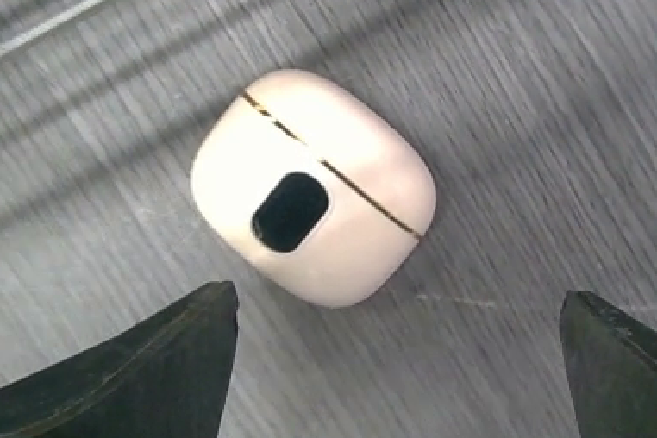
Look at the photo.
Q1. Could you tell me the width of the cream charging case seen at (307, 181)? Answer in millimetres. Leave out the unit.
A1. 52

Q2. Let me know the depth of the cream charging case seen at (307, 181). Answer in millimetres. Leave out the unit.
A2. 147

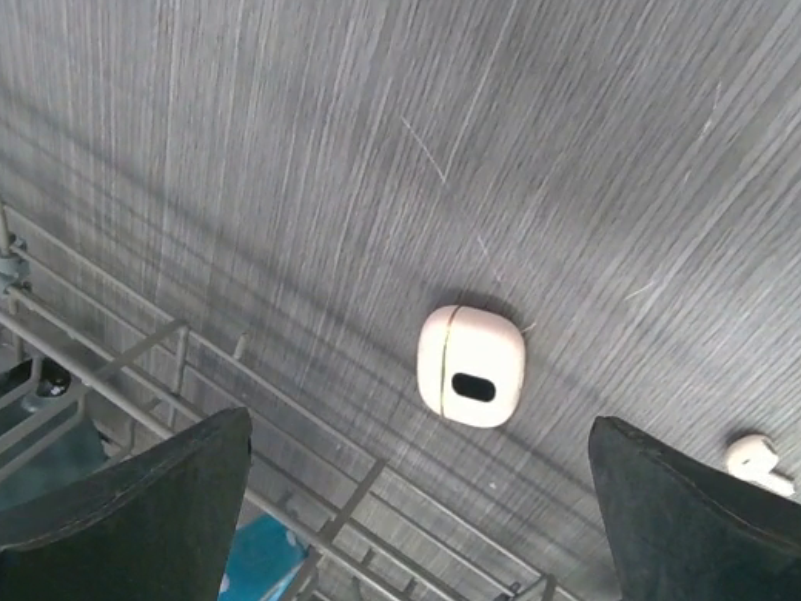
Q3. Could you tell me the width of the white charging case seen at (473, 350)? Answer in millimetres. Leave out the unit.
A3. 43

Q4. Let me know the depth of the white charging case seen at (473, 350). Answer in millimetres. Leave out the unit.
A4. 236

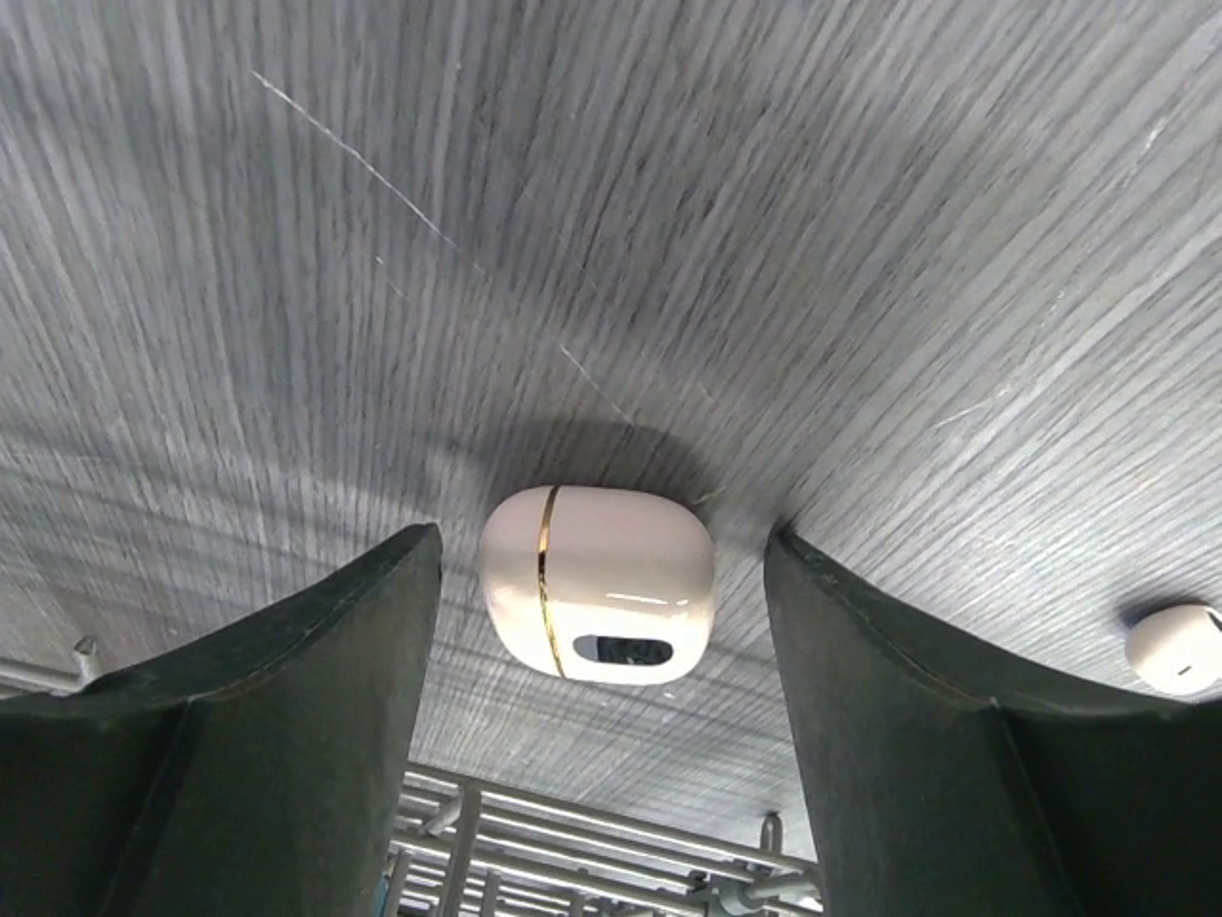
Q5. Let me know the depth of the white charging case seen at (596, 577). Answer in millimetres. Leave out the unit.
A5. 128

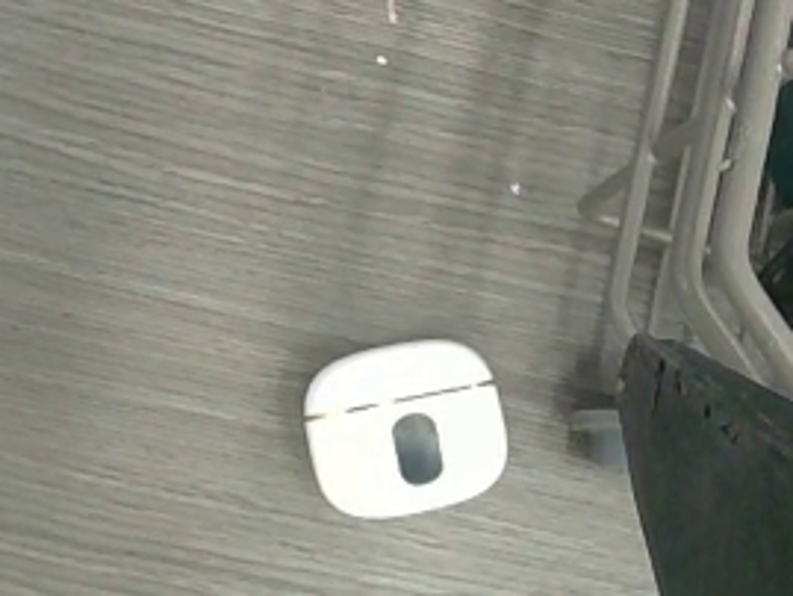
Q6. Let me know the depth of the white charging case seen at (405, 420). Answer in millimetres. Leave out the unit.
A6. 306

